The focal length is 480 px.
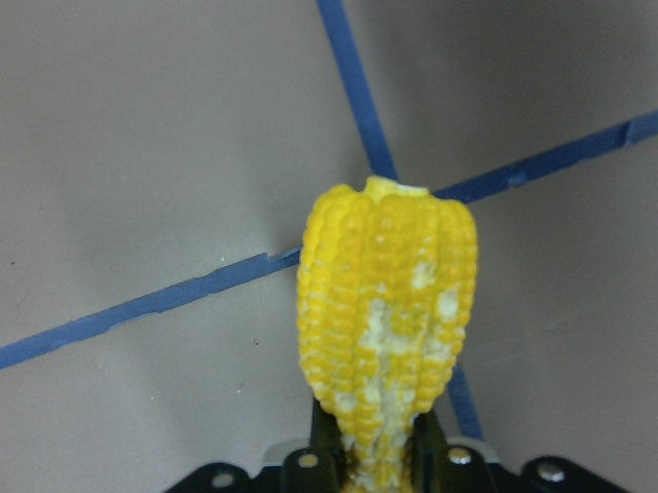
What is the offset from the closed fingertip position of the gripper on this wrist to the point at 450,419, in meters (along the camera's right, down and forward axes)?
(0.045, 0.026, 0.071)

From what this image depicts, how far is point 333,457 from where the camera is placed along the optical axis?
11.9cm

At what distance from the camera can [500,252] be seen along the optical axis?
0.216m

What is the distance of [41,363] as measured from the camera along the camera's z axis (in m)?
0.226

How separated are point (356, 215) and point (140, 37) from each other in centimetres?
14.0

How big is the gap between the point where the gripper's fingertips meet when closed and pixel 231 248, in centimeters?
9.9

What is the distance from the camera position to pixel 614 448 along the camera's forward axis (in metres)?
0.234

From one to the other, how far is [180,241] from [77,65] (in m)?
0.086

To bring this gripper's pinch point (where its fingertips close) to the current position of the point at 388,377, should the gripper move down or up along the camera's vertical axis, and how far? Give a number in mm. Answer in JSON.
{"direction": "up", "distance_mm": 23}

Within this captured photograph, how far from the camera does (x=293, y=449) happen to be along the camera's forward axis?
0.392 feet

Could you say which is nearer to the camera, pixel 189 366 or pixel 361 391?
pixel 361 391

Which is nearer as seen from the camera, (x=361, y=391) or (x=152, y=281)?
(x=361, y=391)

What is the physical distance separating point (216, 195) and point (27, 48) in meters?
0.099

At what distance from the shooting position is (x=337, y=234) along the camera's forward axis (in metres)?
0.125

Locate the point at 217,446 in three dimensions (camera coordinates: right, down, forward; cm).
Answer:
(-5.6, 9.7, 23.3)

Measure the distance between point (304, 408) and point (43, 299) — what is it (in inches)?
5.19

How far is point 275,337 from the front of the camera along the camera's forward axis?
223 mm

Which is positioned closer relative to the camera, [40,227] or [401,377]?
[401,377]

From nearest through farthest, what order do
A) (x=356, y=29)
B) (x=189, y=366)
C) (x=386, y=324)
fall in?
(x=386, y=324), (x=356, y=29), (x=189, y=366)

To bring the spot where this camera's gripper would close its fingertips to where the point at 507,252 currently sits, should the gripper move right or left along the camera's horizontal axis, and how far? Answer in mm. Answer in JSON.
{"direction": "right", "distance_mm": 67}

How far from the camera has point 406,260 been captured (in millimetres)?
121

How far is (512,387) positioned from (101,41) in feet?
0.791

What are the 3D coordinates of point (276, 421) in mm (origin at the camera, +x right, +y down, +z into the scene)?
(-27, 84, 231)

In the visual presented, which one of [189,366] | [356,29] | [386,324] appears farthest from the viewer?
[189,366]

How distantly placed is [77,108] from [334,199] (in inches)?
5.55

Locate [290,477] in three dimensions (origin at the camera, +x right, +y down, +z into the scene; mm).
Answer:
(-9, 51, 107)

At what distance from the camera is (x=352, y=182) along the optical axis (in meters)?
0.211
